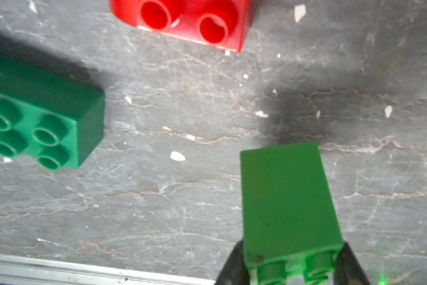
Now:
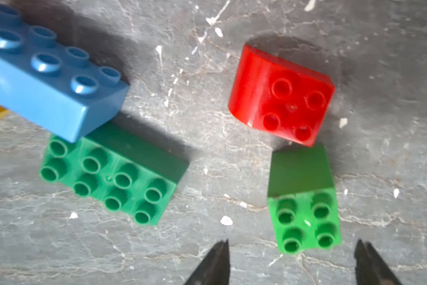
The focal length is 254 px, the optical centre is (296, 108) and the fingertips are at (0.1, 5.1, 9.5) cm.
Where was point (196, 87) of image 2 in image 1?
out of view
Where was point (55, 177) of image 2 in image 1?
out of view
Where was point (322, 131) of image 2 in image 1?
[268, 30]
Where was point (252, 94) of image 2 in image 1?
out of view
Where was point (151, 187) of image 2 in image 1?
[38, 126]
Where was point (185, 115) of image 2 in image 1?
[66, 23]
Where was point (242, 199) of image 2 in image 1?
[187, 132]
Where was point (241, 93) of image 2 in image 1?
out of view
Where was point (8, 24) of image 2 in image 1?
out of view
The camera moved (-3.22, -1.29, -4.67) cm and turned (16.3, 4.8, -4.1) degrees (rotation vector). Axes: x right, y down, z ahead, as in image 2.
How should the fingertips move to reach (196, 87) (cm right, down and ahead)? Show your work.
Same point in image 1: out of view, so can't triangulate
Depth by eye: about 13.7 cm
Right of the camera = (x - centre x) * depth / focal length = (196 - 296) * 13.7 / 254 = -5.4 cm
Down from the camera = (y - centre y) * depth / focal length = (87 - 108) * 13.7 / 254 = -1.1 cm
From the fingertips = (right, down, depth) - fingertips = (-5.4, -1.1, 13.7) - (0.1, 5.1, 9.5) = (-5.5, -6.2, 4.2) cm
If I closed now, would that point be between the fingertips? no
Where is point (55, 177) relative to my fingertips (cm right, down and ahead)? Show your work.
Same point in image 1: out of view, so can't triangulate
Depth by eye: about 12.8 cm
Right of the camera: about -12.2 cm
Down from the camera: about 3.2 cm
From the fingertips = (right, down, depth) - fingertips = (-12.2, 3.2, 12.8) - (0.1, 5.1, 9.5) = (-12.3, -1.9, 3.3) cm
If I closed now, would that point be between the fingertips? no
